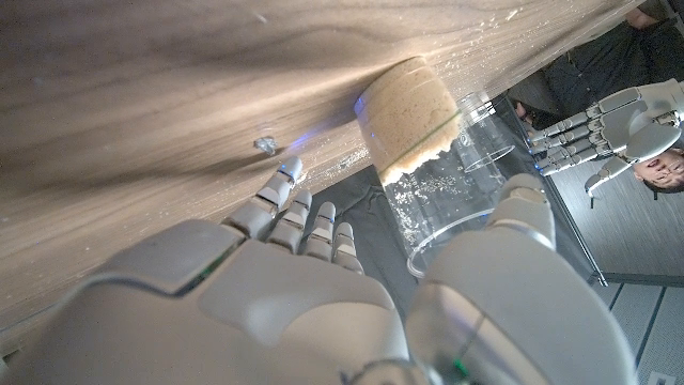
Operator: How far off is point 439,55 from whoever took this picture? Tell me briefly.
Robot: Around 17.5 centimeters.
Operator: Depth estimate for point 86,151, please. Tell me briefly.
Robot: 8.1 centimeters or so.
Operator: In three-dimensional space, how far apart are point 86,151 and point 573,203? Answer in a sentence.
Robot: My estimate is 255.2 centimeters.
